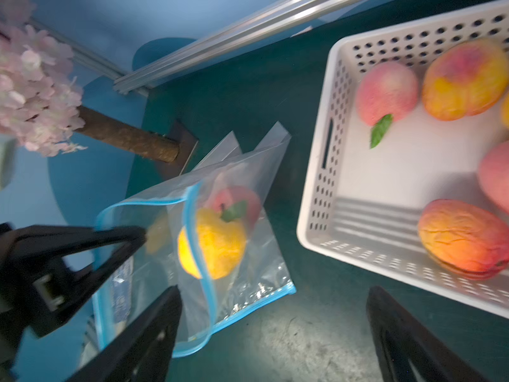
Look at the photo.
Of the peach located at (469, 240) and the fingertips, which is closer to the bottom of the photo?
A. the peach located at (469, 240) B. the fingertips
B.
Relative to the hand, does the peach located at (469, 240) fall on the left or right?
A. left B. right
B.
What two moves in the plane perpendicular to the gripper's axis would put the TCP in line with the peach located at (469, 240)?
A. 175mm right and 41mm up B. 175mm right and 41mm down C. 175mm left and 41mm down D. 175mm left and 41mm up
B.
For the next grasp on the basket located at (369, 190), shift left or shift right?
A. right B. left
A.
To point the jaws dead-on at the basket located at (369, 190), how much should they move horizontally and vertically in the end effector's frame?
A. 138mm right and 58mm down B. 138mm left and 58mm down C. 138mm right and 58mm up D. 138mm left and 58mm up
A.
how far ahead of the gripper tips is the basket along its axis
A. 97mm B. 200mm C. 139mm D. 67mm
B.
